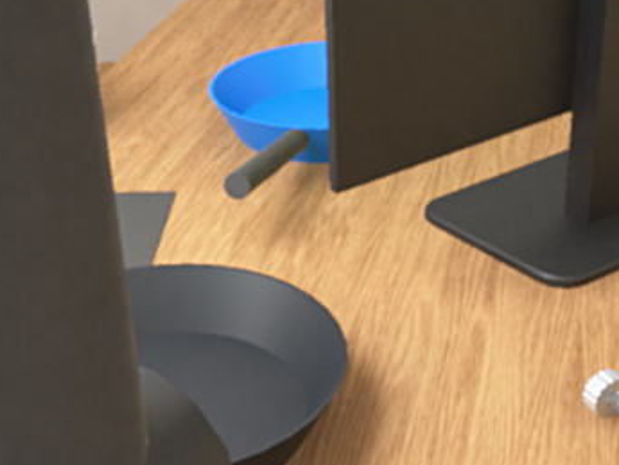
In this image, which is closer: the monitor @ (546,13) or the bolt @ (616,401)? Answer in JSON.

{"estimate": "bolt"}

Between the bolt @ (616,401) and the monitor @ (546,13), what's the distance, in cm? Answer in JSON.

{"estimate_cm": 29.9}

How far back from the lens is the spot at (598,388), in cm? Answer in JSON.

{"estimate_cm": 74.3}

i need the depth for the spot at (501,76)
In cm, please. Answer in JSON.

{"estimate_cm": 88.0}

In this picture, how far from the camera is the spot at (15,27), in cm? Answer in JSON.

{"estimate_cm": 30.4}

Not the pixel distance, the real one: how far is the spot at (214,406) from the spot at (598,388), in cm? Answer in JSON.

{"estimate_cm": 24.0}

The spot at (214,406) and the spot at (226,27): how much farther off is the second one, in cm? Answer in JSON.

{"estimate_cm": 71.4}

